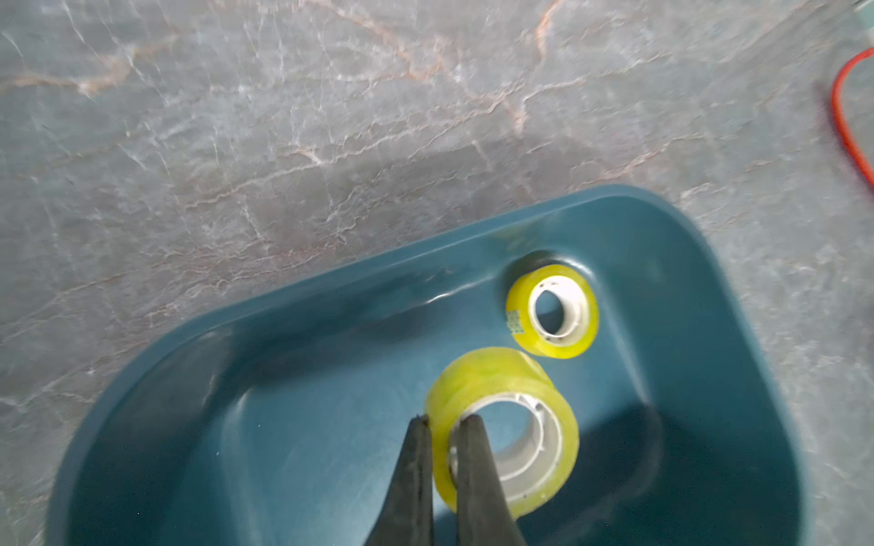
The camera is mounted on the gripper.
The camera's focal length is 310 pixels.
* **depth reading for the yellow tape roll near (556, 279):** 17.4 centimeters
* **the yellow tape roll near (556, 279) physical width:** 5.3 centimeters
